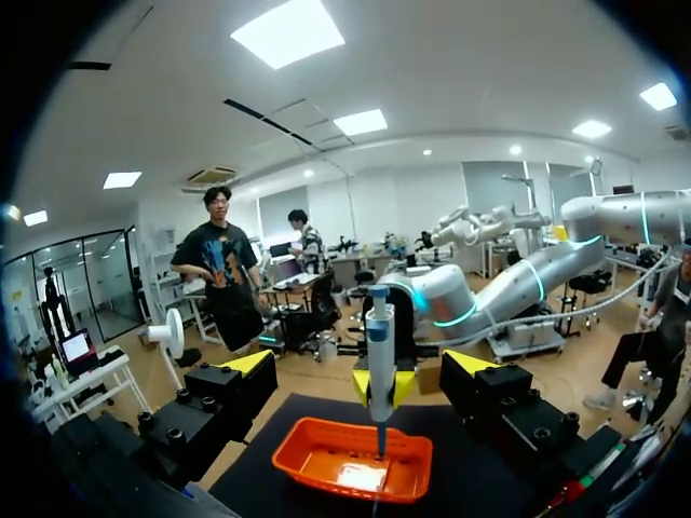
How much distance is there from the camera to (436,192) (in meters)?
4.538

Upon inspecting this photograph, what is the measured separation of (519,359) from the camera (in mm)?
1545

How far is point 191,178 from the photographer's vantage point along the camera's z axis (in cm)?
294.1

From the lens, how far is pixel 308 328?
7.479 feet

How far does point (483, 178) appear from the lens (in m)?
4.229

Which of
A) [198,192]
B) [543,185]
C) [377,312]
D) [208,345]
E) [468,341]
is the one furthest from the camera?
[543,185]

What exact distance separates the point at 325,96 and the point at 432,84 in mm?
1082

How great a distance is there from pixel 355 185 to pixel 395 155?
1.373m

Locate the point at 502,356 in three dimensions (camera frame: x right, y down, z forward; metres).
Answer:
(1.262, 0.748, 1.584)

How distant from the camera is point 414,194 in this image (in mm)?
4672

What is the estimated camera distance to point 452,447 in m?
0.368

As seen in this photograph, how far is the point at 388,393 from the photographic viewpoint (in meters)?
0.199

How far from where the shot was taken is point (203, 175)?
2.971m

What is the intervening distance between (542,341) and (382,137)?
3.442 metres

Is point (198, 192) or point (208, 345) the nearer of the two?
point (208, 345)

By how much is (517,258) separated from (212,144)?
16.775 feet

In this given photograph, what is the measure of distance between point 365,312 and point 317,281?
2121 millimetres

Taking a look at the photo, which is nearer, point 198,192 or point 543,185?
point 198,192

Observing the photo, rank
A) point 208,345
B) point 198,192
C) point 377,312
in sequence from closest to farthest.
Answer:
point 377,312
point 208,345
point 198,192

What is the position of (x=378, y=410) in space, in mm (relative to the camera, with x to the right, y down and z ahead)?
(22, 142, 199)

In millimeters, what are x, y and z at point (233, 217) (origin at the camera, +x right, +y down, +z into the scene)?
(-3201, -1377, 5287)

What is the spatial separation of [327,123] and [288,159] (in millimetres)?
1352

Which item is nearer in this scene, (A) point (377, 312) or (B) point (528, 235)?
(A) point (377, 312)
